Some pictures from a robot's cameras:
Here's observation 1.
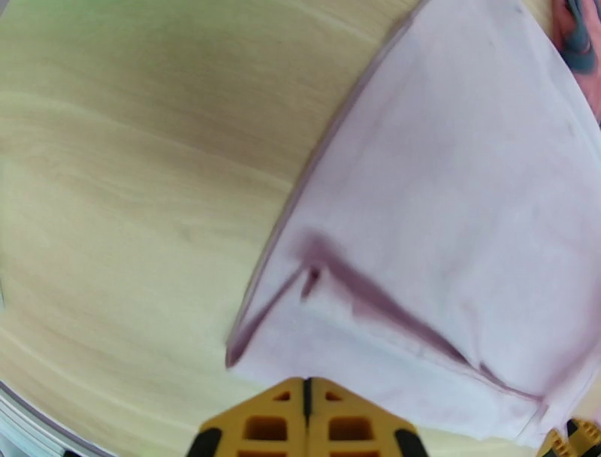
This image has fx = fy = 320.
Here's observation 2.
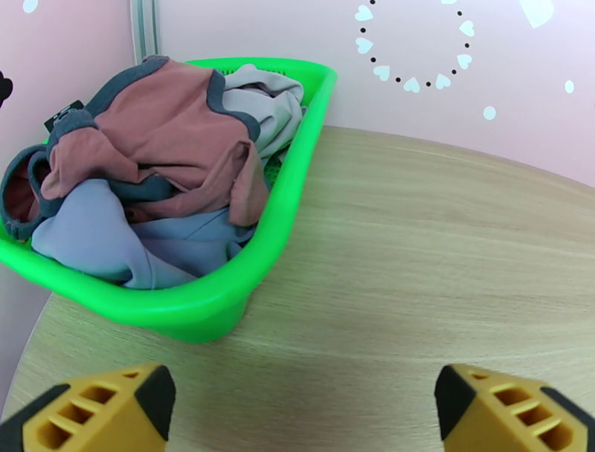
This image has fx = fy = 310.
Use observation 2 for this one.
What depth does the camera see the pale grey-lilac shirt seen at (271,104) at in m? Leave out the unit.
0.260
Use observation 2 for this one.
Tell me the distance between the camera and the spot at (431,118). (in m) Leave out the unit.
0.398
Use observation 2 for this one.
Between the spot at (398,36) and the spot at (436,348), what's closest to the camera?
spot at (436,348)
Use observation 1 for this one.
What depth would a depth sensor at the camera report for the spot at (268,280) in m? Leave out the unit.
0.164
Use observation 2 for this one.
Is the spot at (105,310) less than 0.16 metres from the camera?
yep
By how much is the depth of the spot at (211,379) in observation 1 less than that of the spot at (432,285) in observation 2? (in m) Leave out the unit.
0.057
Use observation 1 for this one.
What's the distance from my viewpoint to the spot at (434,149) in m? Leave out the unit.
0.158
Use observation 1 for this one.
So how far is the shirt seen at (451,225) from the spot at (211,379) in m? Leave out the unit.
0.172
